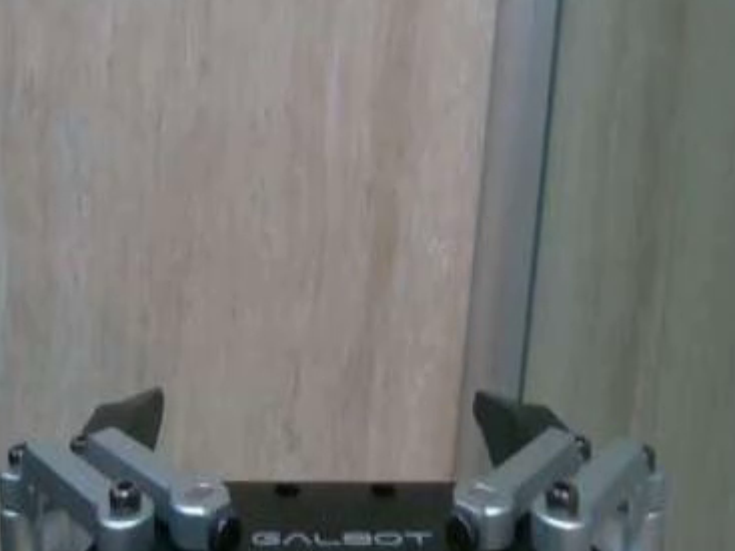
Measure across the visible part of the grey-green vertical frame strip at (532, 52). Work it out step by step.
Physical size ≈ 5.1 cm
Edges: (494, 49), (554, 54)
Size in the image = √((554 − 494)² + (54 − 49)²) = 60 px
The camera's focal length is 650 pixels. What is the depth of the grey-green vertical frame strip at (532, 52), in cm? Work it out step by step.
Distance from the camera = focal length × physical size / size in the image = 650 × 5.1 / 60 = 55.2 cm
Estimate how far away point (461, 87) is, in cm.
51.3
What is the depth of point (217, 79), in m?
0.465
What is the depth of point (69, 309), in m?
0.455
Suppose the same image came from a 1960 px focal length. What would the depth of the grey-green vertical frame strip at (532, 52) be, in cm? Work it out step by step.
Distance from the camera = focal length × physical size / size in the image = 1960 × 5.1 / 60 = 166.6 cm
